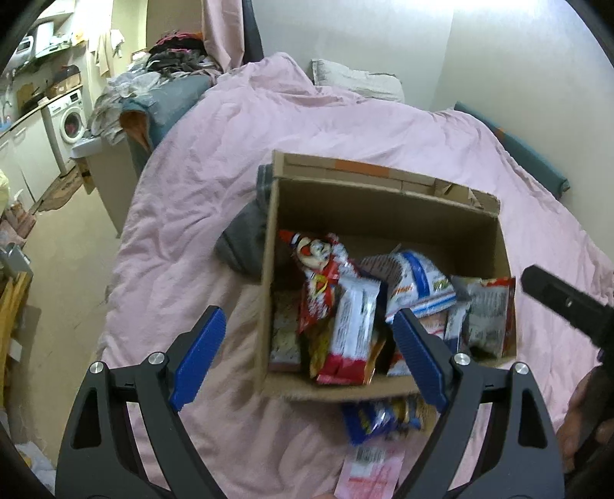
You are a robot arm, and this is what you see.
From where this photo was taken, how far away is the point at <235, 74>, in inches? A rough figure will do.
22 in
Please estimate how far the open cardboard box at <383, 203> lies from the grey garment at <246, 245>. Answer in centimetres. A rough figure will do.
18 cm
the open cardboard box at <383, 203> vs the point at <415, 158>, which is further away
the point at <415, 158>
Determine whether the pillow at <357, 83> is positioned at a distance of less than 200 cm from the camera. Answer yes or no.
yes
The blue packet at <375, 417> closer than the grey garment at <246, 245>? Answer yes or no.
yes
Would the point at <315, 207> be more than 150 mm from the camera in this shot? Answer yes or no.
yes
